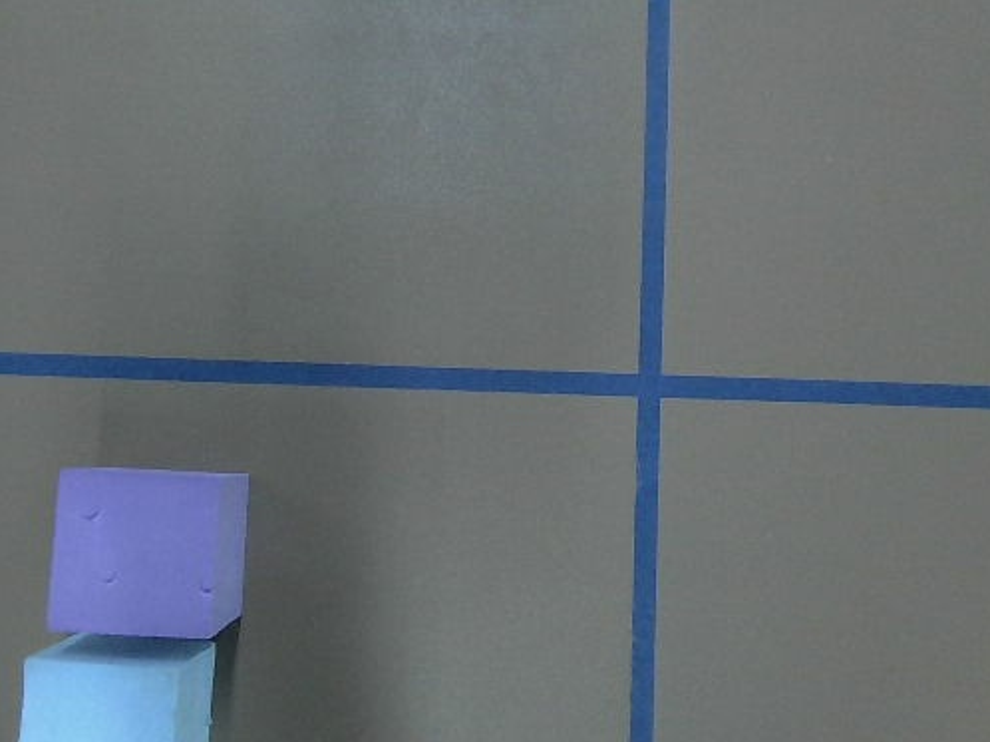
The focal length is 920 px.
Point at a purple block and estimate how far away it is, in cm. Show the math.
Pixel: (152, 542)
Edge pixels: (53, 548), (244, 557)
Size in the image = √((244 − 53)² + (557 − 548)²) = 191 px
Physical size ≈ 7.6 cm
Depth = focal length × physical size / size in the image = 920 × 7.6 / 191 = 36.6 cm
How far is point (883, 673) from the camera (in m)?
0.395
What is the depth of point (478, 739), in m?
0.396
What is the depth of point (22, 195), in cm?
41.8
